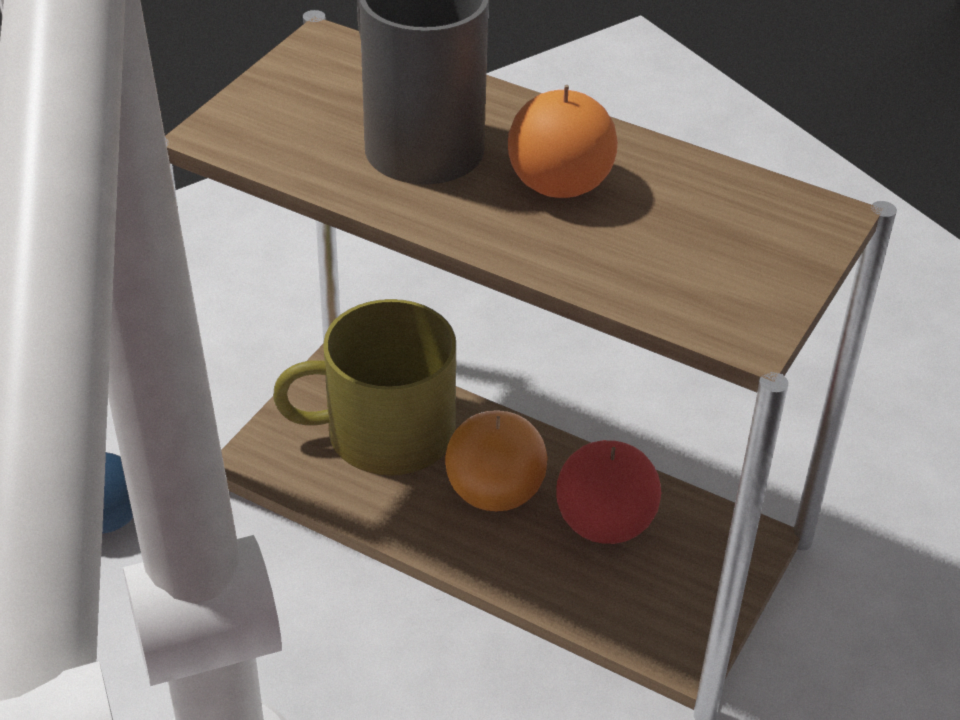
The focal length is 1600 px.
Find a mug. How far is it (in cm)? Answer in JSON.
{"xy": [383, 413], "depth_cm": 107.3}
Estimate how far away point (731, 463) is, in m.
1.146
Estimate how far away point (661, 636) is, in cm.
102.0
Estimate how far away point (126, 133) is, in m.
0.698
